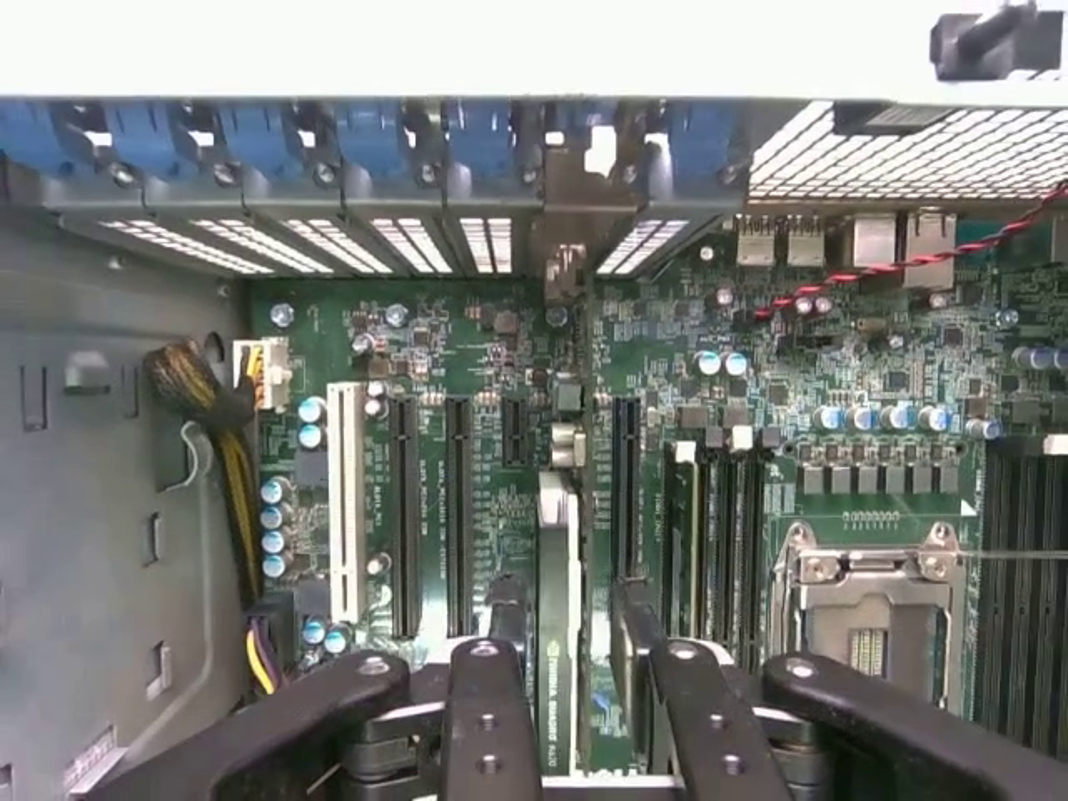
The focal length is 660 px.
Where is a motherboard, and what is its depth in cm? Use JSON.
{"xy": [765, 441], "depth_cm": 23.7}
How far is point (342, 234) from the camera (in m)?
0.161
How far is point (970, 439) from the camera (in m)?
0.249
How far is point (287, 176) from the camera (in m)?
0.129
